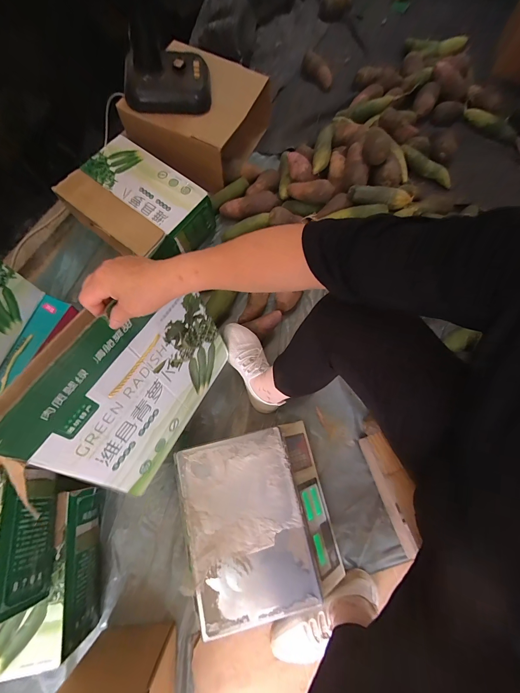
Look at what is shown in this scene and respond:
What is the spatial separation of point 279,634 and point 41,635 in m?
0.44

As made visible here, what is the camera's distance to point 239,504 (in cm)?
60.3

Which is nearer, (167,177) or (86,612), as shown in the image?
(86,612)

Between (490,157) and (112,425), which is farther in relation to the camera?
(490,157)

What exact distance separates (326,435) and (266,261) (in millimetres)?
560

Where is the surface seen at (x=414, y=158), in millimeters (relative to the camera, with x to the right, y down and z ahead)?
(532, -648, 1013)

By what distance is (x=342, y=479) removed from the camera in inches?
28.27

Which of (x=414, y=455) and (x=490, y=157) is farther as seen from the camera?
(x=490, y=157)

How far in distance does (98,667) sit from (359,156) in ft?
4.27

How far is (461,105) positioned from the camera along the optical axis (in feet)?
3.80

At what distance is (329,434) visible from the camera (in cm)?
75.5

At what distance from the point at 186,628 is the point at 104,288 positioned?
2.342 ft

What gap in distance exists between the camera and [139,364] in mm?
474

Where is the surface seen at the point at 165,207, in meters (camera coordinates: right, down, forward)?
(-0.259, -0.380, 0.803)

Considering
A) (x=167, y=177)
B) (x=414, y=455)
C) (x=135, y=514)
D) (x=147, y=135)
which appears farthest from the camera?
(x=147, y=135)

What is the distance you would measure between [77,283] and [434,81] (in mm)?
1467

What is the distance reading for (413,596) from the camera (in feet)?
1.37

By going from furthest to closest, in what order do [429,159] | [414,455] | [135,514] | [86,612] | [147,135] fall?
[429,159] > [147,135] > [135,514] > [86,612] > [414,455]

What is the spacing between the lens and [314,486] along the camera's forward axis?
68.8 centimetres

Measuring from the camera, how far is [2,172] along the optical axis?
2.764 ft

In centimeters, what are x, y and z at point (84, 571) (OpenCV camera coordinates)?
(-34.3, 43.9, 57.6)

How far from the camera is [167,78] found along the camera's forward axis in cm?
86.3

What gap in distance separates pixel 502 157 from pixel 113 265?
1.46 metres
